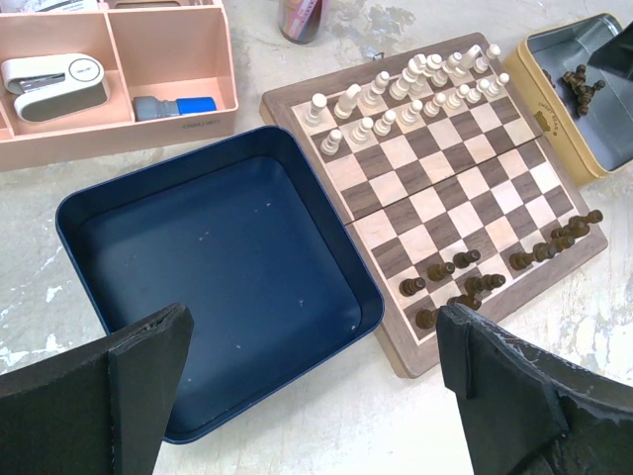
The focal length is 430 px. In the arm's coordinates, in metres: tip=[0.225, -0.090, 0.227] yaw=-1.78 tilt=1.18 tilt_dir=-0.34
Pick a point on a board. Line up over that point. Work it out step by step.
Board: at (456, 185)
Where the gripper would land: (251, 354)
Error right in the picture: about 0.187 m
Error up in the picture: about 0.164 m
Picture right, in the arm's axes = (cos(yaw), sin(yaw)) = (cos(-1.78), sin(-1.78)) = (-0.208, -0.978)
Picture up, in the arm's axes = (-sin(yaw), cos(yaw)) = (0.978, -0.208)
Move = error right * picture right + error up * picture up = 0.187 * (-0.208, -0.978) + 0.164 * (0.978, -0.208) = (0.121, -0.217) m
Target = tip + move = (0.225, -0.090) + (0.121, -0.217) = (0.346, -0.307) m
Distance to move = sqrt(0.121^2 + (-0.217)^2) = 0.248 m
Lined up before moving (within 0.02 m)? 0.248 >= 0.02, so no
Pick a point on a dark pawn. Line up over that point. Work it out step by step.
Dark pawn: at (412, 286)
Where the gripper would land: (251, 354)
Error right in the picture: about 0.129 m
Error up in the picture: about 0.057 m
Picture right, in the arm's axes = (cos(yaw), sin(yaw)) = (cos(-1.78), sin(-1.78)) = (-0.208, -0.978)
Picture up, in the arm's axes = (-sin(yaw), cos(yaw)) = (0.978, -0.208)
Move = error right * picture right + error up * picture up = 0.129 * (-0.208, -0.978) + 0.057 * (0.978, -0.208) = (0.029, -0.138) m
Target = tip + move = (0.225, -0.090) + (0.029, -0.138) = (0.254, -0.228) m
Distance to move = sqrt(0.029^2 + (-0.138)^2) = 0.141 m
Lined up before moving (within 0.02 m)? 0.141 >= 0.02, so no
